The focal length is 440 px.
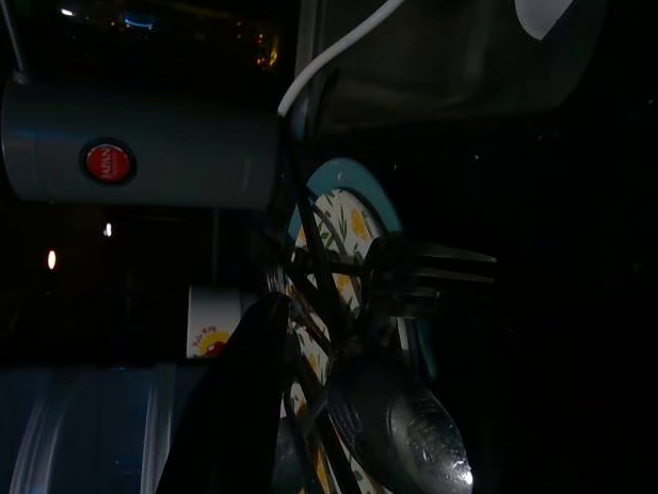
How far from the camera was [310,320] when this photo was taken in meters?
0.23

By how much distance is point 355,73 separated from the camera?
42.5 cm

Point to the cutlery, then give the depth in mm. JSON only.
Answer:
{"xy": [399, 419], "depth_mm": 115}

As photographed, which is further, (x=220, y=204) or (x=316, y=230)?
(x=220, y=204)

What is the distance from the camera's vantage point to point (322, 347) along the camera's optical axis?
22.1 centimetres

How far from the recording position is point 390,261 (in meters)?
0.13

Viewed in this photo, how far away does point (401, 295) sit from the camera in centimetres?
12.5

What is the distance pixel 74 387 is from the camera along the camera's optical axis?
44.3 cm

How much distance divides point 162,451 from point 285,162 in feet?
0.99

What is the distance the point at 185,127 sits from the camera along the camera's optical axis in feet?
1.35

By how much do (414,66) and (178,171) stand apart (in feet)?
0.84

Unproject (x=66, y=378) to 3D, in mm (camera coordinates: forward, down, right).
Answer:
(462, 140, -280)

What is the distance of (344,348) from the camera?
0.15 meters

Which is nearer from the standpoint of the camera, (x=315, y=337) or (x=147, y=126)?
(x=315, y=337)

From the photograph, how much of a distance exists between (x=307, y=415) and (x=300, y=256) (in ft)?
0.29

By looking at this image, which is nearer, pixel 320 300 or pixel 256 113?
pixel 320 300

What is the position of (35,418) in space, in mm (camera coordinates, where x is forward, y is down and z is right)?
(397, 158, -269)

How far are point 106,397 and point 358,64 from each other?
445 millimetres
